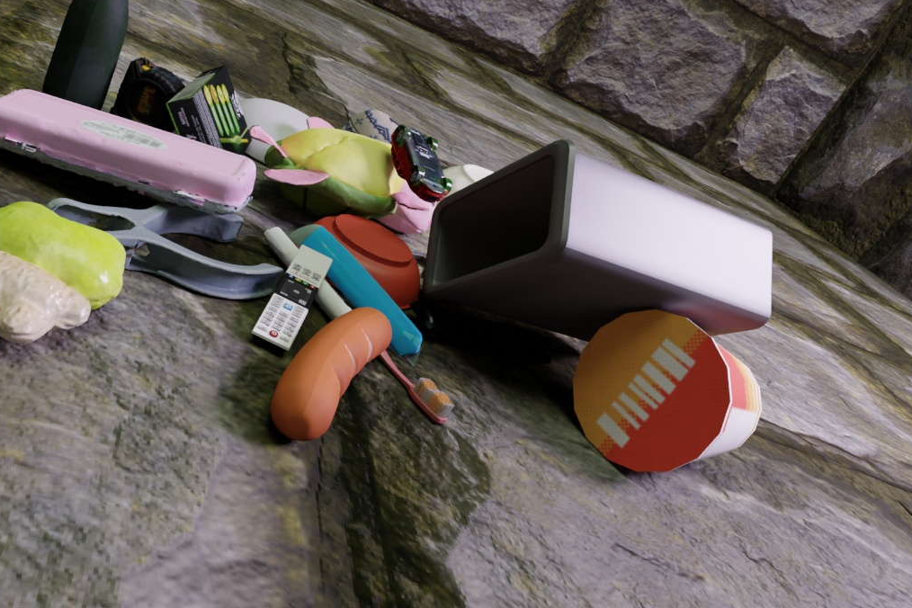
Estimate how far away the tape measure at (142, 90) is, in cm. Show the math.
Edge pixels: (110, 108), (174, 129)
Real size across the line of sight: about 6.3 cm
Size in the image = sqrt((174 - 110)^2 + (129 - 108)^2) = 67 px
Focal length: about 830 px
Depth = focal length * real size / size in the image = 830 * 6.3 / 67 = 78.0 cm
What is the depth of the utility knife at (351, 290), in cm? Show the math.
Edge pixels: (300, 227), (418, 354)
Real size across the line of sight: about 13.9 cm
Size in the image = sqrt((418 - 300)^2 + (354 - 227)^2) = 173 px
Depth = focal length * real size / size in the image = 830 * 13.9 / 173 = 66.7 cm
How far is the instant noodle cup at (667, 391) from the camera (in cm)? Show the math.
Edge pixels: (573, 390), (760, 390)
Real size across the line of sight: about 15.4 cm
Size in the image = 760 - 573 = 187 px
Depth = focal length * real size / size in the image = 830 * 15.4 / 187 = 68.4 cm
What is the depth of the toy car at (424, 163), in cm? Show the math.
Edge pixels: (405, 125), (432, 203)
Real size across the line of sight: about 7.7 cm
Size in the image = sqrt((432 - 405)^2 + (203 - 125)^2) = 83 px
Depth = focal length * real size / size in the image = 830 * 7.7 / 83 = 77.0 cm
